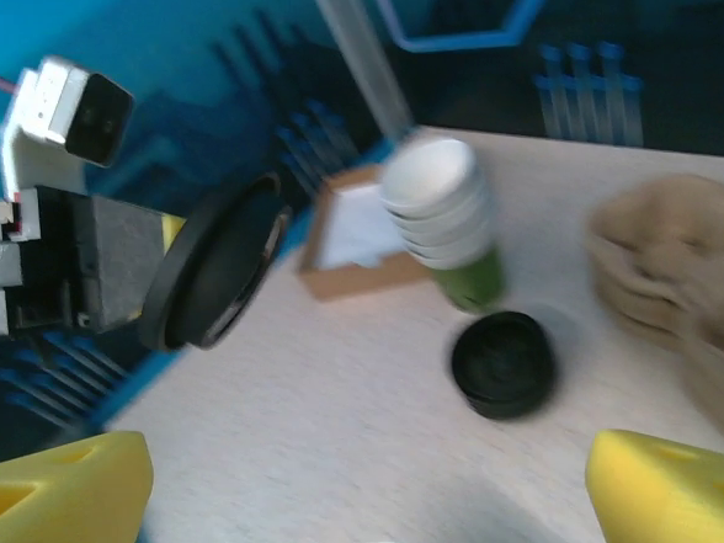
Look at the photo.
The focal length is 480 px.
Which one is closer to the lens, the surface at <176, 515> or the surface at <344, 111>, in this image? Format: JSON
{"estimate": "surface at <176, 515>"}
Please estimate how far the surface at <409, 422> lies from the surface at <713, 126>. Report lengths in centimeters. No need to be exact. Format: JSON
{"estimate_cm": 44}
Depth estimate for the surface at <713, 126>, please. Report lengths in centimeters. No need to be exact. Format: JSON
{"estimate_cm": 50}
Distance of the surface at <333, 337> from the lens in centimeters? No need to be exact. Format: JSON
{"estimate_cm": 60}
is the surface at <233, 158> closer than 170 cm to the camera
Format: JSON
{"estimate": true}
